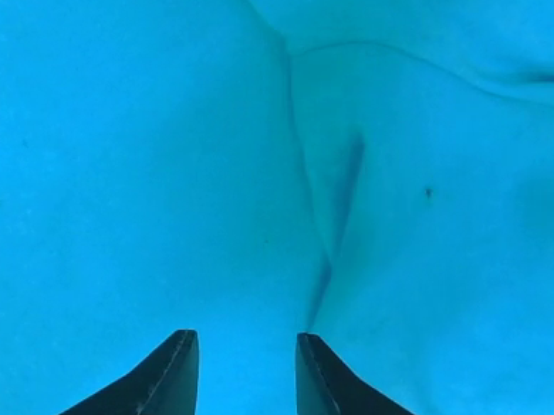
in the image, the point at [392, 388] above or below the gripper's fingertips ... Below.
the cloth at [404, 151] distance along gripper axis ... 73 mm.
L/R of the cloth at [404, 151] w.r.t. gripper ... Right.
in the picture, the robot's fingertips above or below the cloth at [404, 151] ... Below.
